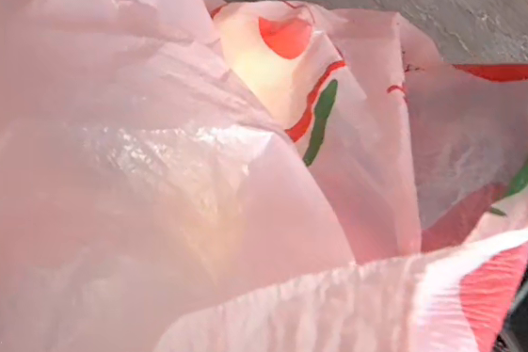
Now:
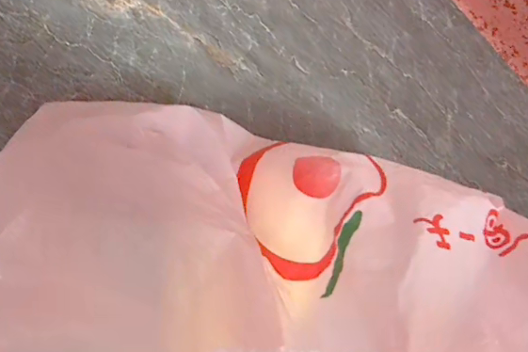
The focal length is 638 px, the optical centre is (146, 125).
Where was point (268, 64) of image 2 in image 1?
out of view
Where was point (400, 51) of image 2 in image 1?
out of view
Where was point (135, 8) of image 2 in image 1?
out of view
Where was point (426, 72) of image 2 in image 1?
out of view
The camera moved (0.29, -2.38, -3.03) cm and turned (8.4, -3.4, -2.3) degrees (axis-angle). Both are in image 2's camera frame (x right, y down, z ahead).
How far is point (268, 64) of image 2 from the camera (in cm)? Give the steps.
Match in image 1: out of view, so can't triangulate
Depth ≈ 38.0 cm
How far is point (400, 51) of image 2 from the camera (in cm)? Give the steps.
Match in image 1: out of view, so can't triangulate
Depth ≈ 46.7 cm
